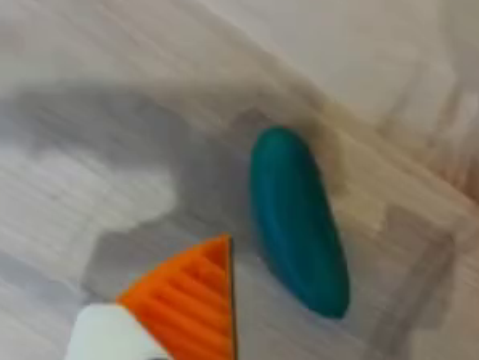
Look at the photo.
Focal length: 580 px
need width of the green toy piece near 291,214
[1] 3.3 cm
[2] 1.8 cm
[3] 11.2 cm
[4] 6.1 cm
[1]
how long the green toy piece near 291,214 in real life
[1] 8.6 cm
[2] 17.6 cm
[1]
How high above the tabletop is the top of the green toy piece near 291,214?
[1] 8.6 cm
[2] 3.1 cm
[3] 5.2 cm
[2]
